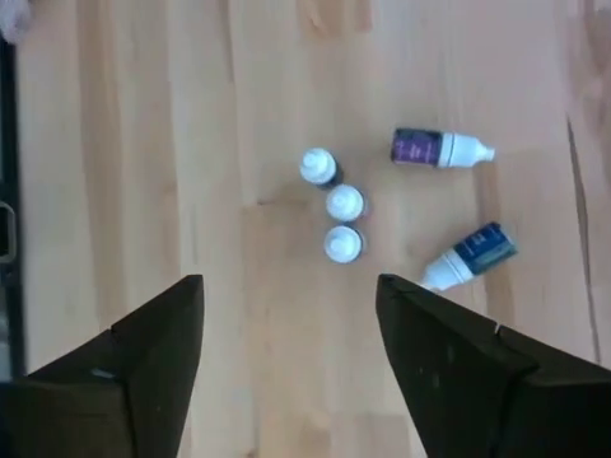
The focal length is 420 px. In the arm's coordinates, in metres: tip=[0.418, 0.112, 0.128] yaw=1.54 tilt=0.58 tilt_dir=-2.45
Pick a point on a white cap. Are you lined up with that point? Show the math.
White cap: at (343, 241)
Spot straight below the gripper: (373, 273)
Gap right in the image ≈ -0.010 m
Gap up in the image ≈ 0.017 m
Image right, in the arm's axes = (cos(yaw), sin(yaw)) = (cos(1.54), sin(1.54)) = (0.031, 1.000)
Image up, in the arm's axes = (-sin(yaw), cos(yaw)) = (-1.000, 0.031)
Move = gap right · image right + gap up · image up = -0.010 · (0.031, 1.000) + 0.017 · (-1.000, 0.031) = (-0.017, -0.009) m
Target = tip + move = (0.418, 0.112) + (-0.017, -0.009) = (0.401, 0.103) m
Length of the move = √((-0.017)² + (-0.009)²) = 0.019 m
Lined up (within 0.02 m)? 0.019 < 0.02, so yes
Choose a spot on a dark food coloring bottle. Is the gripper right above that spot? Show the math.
Dark food coloring bottle: at (320, 169)
Spot straight below the gripper: (373, 273)
Gap right in the image ≈ -0.019 m
Gap up in the image ≈ 0.051 m
Image right, in the arm's axes = (cos(yaw), sin(yaw)) = (cos(1.54), sin(1.54)) = (0.031, 1.000)
Image up, in the arm's axes = (-sin(yaw), cos(yaw)) = (-1.000, 0.031)
Move = gap right · image right + gap up · image up = -0.019 · (0.031, 1.000) + 0.051 · (-1.000, 0.031) = (-0.052, -0.017) m
Target = tip + move = (0.418, 0.112) + (-0.052, -0.017) = (0.366, 0.095) m
Length of the move = √((-0.052)² + (-0.017)²) = 0.055 m
Lined up (within 0.02 m)? 0.055 ≥ 0.02, so no
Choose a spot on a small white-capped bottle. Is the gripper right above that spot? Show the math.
Small white-capped bottle: at (435, 148)
Spot straight below the gripper: (373, 273)
Gap right in the image ≈ 0.034 m
Gap up in the image ≈ 0.063 m
Image right, in the arm's axes = (cos(yaw), sin(yaw)) = (cos(1.54), sin(1.54)) = (0.031, 1.000)
Image up, in the arm's axes = (-sin(yaw), cos(yaw)) = (-1.000, 0.031)
Move = gap right · image right + gap up · image up = 0.034 · (0.031, 1.000) + 0.063 · (-1.000, 0.031) = (-0.062, 0.036) m
Target = tip + move = (0.418, 0.112) + (-0.062, 0.036) = (0.356, 0.148) m
Length of the move = √((-0.062)² + 0.036²) = 0.072 m
Lined up (within 0.02 m)? 0.072 ≥ 0.02, so no
